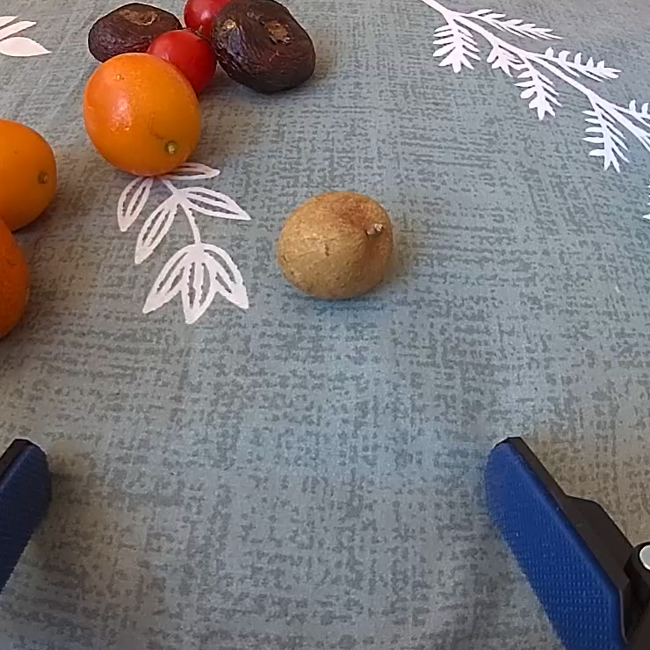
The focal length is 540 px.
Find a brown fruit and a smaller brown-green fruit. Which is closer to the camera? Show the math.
Brown fruit: at (337, 241), depth ≈ 12.2 cm
Smaller brown-green fruit: at (127, 31), depth ≈ 19.5 cm
Comparison: 12.2 < 19.5
Answer: brown fruit
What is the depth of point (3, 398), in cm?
12.3
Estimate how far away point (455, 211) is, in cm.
15.3
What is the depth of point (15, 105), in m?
0.205
